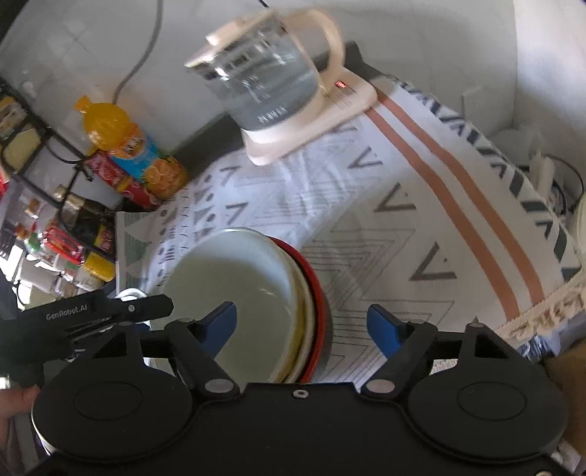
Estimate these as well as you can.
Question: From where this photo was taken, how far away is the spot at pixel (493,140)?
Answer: 67.1 cm

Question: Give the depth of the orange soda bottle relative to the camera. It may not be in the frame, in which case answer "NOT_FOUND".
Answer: 40.9 cm

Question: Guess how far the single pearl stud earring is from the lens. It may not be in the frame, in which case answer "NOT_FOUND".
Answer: NOT_FOUND

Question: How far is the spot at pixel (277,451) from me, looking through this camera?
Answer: 3.8 cm

